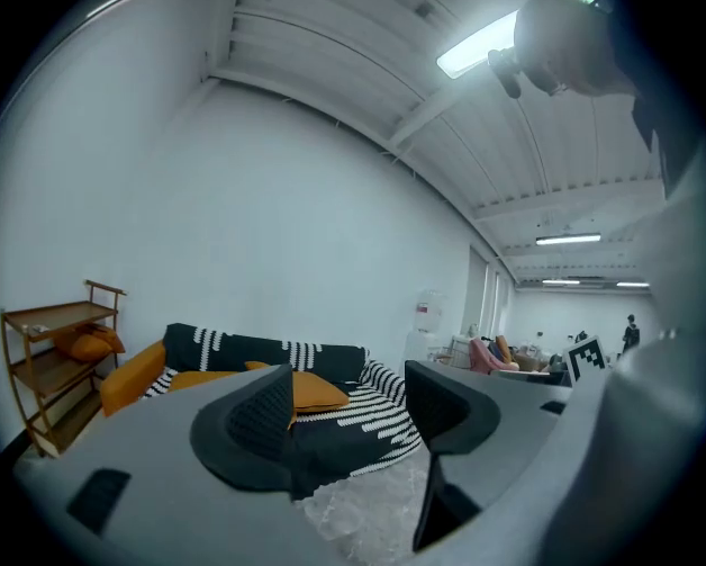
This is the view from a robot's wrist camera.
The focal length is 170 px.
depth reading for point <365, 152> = 1.46 metres
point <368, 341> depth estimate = 1.44 metres
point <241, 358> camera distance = 0.89 metres
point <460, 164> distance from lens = 1.55 metres
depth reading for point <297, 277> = 1.15 metres
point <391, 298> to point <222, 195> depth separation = 0.70 metres
